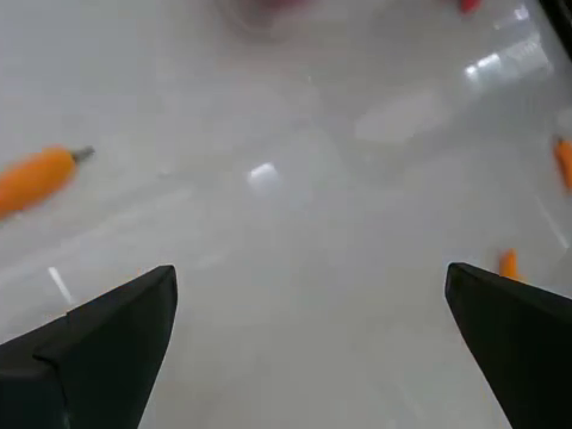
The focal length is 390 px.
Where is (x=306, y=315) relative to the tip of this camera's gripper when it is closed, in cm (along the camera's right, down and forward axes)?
(0.5, 3.8, 11.5)

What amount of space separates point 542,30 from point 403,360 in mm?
500

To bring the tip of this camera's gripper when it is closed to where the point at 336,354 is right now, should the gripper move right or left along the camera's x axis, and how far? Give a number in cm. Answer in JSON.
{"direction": "right", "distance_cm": 2.3}

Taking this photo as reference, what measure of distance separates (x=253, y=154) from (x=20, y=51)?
127 millimetres

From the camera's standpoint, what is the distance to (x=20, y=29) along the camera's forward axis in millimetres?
183

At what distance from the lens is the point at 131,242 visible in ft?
0.61

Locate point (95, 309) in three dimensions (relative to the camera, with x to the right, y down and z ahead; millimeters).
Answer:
(-39, 19, 77)

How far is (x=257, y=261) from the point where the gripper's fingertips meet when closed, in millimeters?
111

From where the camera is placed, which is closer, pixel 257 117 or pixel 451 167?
pixel 257 117

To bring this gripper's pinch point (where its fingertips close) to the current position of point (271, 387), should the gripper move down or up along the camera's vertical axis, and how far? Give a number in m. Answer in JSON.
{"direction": "down", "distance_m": 0.072}

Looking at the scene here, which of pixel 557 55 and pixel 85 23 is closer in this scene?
pixel 85 23

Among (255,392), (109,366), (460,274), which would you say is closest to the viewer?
(109,366)

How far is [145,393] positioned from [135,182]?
0.13 metres

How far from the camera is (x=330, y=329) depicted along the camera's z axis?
0.759ft

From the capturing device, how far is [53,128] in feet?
0.59

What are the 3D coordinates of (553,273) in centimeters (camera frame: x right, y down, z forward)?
(25.7, 5.7, 37.6)

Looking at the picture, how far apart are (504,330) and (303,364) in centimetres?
15.0

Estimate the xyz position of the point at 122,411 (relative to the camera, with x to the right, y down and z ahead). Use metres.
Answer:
(-0.034, 0.041, 0.078)

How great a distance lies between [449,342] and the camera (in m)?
0.28

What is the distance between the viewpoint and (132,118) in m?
0.20

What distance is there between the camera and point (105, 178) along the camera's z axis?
0.612 feet

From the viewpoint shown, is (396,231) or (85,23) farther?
(396,231)

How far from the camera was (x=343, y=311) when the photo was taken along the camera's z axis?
9.42 inches

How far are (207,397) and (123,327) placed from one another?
126 millimetres

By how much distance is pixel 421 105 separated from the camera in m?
0.33

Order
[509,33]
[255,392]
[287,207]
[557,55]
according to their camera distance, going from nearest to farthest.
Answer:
[255,392] < [287,207] < [509,33] < [557,55]

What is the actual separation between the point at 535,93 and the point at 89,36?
0.47 m
